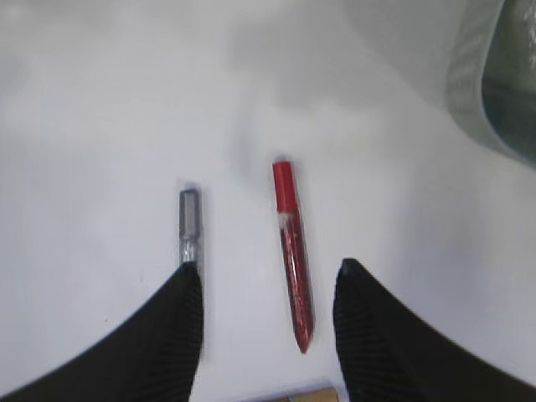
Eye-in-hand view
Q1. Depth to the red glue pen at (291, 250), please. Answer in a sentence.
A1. Judging by eye, the red glue pen at (291, 250) is 10.2 in from the camera.

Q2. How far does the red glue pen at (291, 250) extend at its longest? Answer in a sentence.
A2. The true length of the red glue pen at (291, 250), not its pixel size, is 4.9 in.

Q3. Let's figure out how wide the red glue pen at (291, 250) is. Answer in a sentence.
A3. A gripper closing on the red glue pen at (291, 250) needs an opening of about 0.6 in.

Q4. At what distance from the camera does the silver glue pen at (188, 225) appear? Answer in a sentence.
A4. The camera is separated from the silver glue pen at (188, 225) by 10.5 in.

